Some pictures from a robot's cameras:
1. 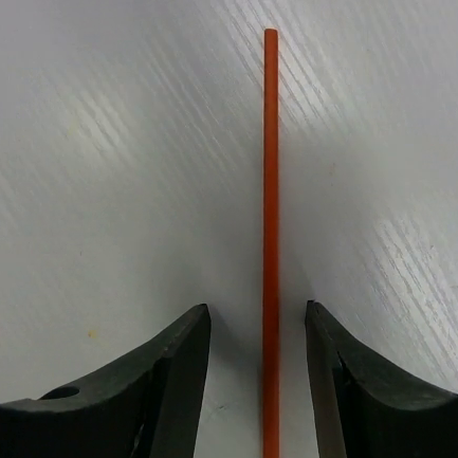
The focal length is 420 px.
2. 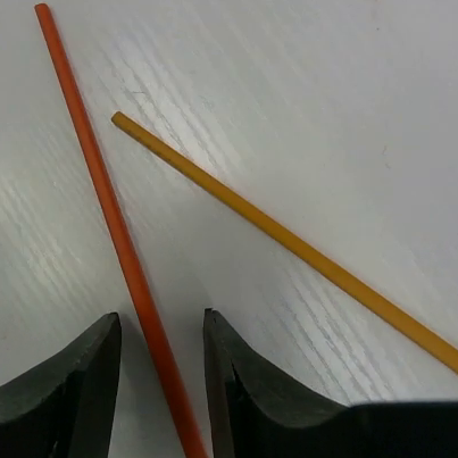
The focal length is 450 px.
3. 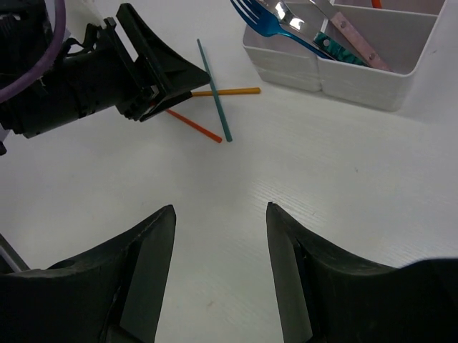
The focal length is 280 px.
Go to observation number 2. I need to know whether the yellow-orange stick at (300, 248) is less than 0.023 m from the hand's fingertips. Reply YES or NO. NO
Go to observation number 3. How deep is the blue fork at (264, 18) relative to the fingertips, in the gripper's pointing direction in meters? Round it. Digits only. 0.20
